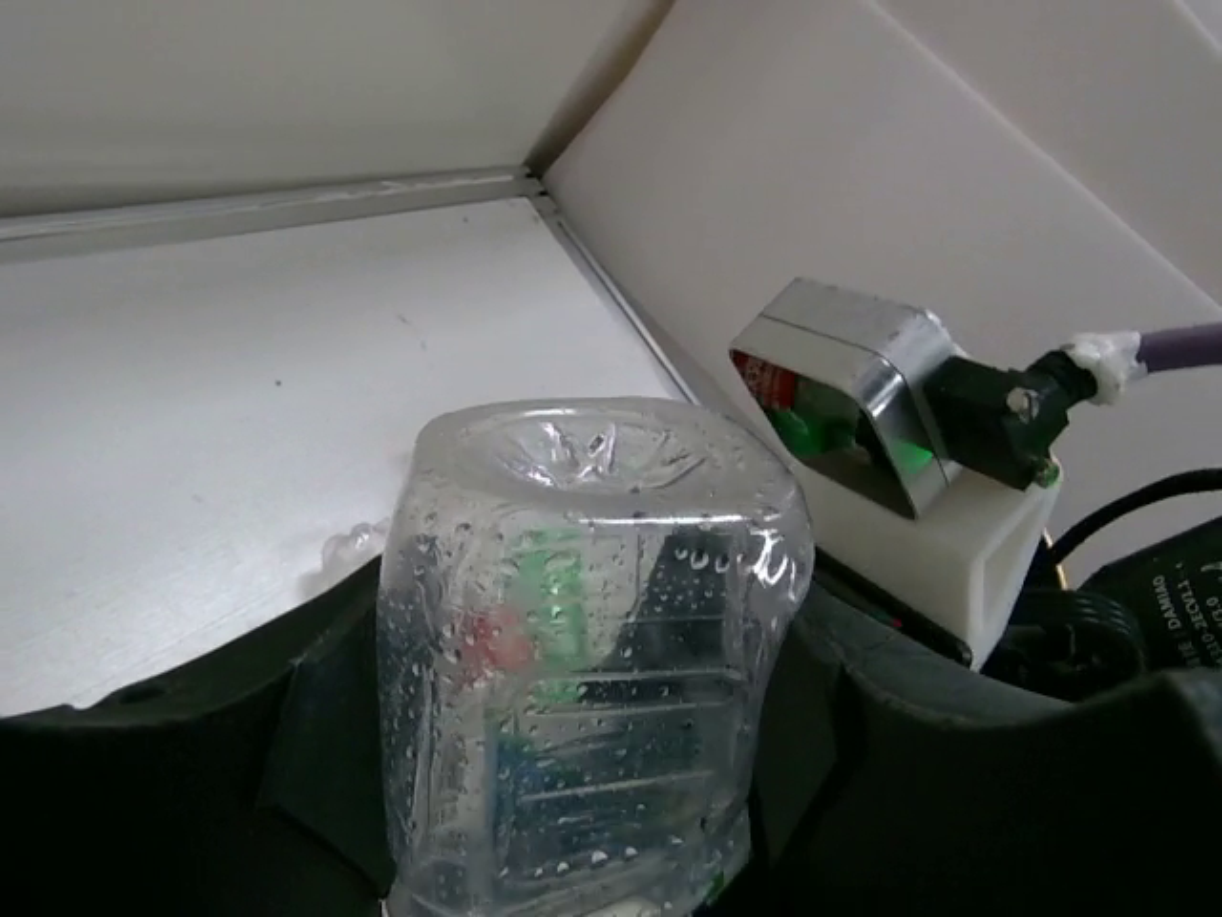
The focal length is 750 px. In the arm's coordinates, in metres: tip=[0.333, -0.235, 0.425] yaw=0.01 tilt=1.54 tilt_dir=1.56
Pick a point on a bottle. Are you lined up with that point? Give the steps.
Bottle: pixel (596, 564)
Spot straight below the gripper: (587, 550)
Offset right in the image ≈ -0.021 m
Offset up in the image ≈ -0.028 m
Image right, in the arm's axes = (cos(yaw), sin(yaw)) = (cos(0.01), sin(0.01)) = (1.000, 0.010)
Image up, in the arm's axes = (-sin(yaw), cos(yaw)) = (-0.010, 1.000)
Move = offset right × image right + offset up × image up = -0.021 × (1.000, 0.010) + (-0.028) × (-0.010, 1.000) = (-0.021, -0.028) m
New position = tip + move = (0.333, -0.235) + (-0.021, -0.028) = (0.312, -0.263) m
Length of the move = √((-0.021)² + (-0.028)²) = 0.035 m
Lined up (within 0.02 m)? 0.035 ≥ 0.02, so no
